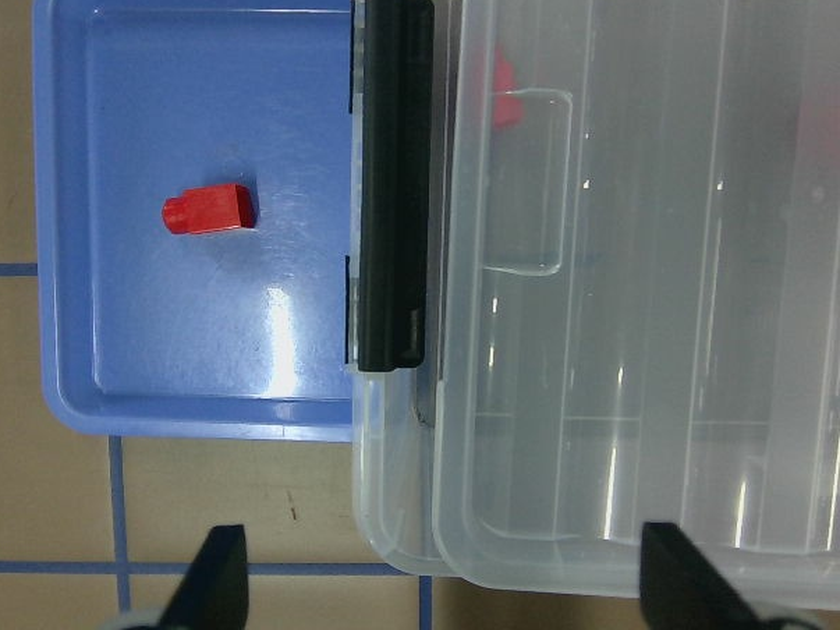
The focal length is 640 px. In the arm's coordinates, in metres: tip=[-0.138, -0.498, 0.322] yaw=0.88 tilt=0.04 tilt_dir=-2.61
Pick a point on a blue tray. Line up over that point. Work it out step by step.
Blue tray: at (194, 73)
Spot straight below the gripper: (431, 335)
Offset right in the image ~ -0.172 m
Offset up in the image ~ 0.194 m
Image right, in the arm's axes = (cos(yaw), sin(yaw)) = (cos(0.88), sin(0.88)) = (0.637, 0.771)
Image up, in the arm's axes = (-sin(yaw), cos(yaw)) = (-0.771, 0.637)
Move = offset right * image right + offset up * image up = -0.172 * (0.637, 0.771) + 0.194 * (-0.771, 0.637) = (-0.259, -0.009) m
Target = tip + move = (-0.138, -0.498) + (-0.259, -0.009) = (-0.397, -0.507) m
Length of the move = sqrt((-0.259)**2 + (-0.009)**2) = 0.259 m
Lined up before moving (within 0.02 m)? 0.259 >= 0.02, so no
